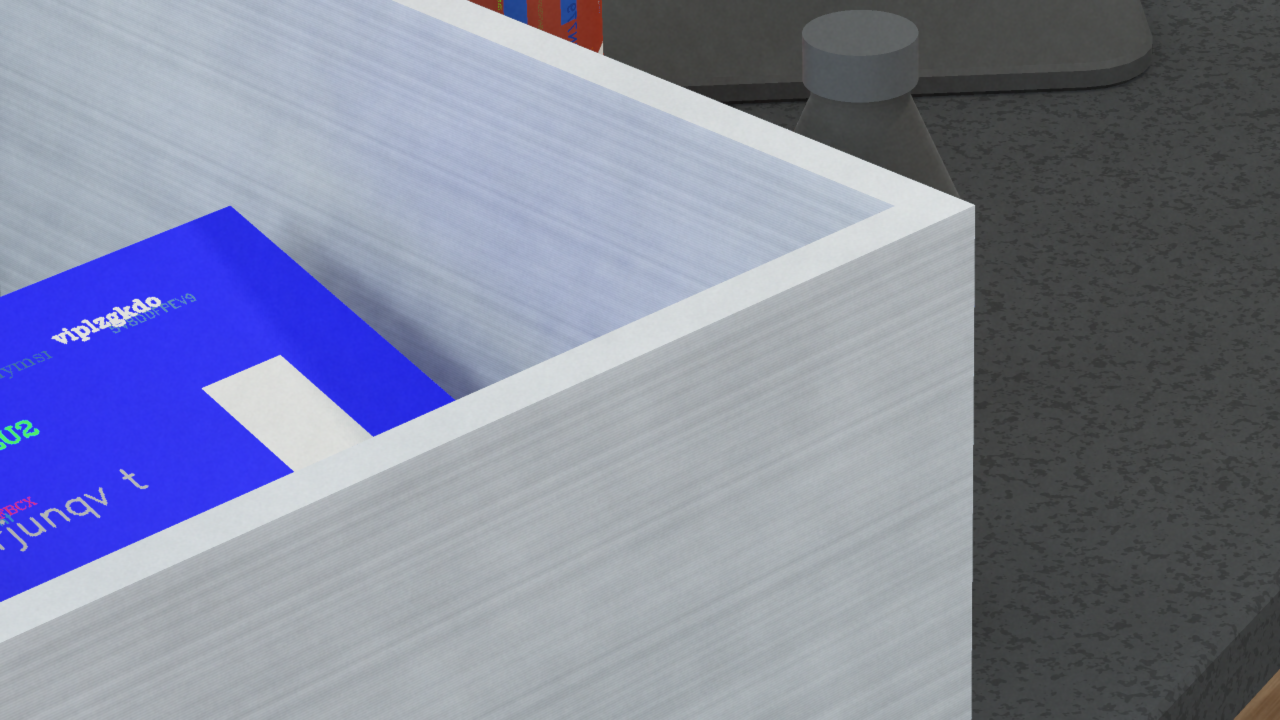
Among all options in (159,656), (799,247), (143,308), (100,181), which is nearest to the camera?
(159,656)

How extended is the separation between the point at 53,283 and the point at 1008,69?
0.455 metres

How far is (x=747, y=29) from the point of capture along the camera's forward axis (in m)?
1.726

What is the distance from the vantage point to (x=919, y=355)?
1227 mm

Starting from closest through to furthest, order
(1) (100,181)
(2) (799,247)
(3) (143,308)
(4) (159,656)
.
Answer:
(4) (159,656)
(2) (799,247)
(3) (143,308)
(1) (100,181)

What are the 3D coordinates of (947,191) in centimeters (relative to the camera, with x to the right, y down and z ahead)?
(8.0, -4.4, 132.9)

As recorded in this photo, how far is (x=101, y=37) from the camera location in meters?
1.451

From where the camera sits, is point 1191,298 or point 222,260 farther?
point 1191,298

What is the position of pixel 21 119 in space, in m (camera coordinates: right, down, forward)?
(-0.181, -0.070, 1.496)

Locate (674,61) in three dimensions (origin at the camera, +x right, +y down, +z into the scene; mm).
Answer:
(12, -99, 1704)

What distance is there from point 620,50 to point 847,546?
0.507 meters

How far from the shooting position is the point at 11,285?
1.530m

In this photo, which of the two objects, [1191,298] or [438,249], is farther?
[1191,298]

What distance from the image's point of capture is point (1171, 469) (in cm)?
146.1

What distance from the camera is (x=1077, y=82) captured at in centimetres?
169.6

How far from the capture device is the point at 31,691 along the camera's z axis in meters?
1.057

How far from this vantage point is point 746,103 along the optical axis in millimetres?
1696

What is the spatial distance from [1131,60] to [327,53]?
41.0cm

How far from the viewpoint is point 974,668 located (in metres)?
1.363

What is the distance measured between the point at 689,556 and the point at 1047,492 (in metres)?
0.279

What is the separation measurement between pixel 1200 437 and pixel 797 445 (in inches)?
11.79

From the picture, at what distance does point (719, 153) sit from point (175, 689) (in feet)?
0.809
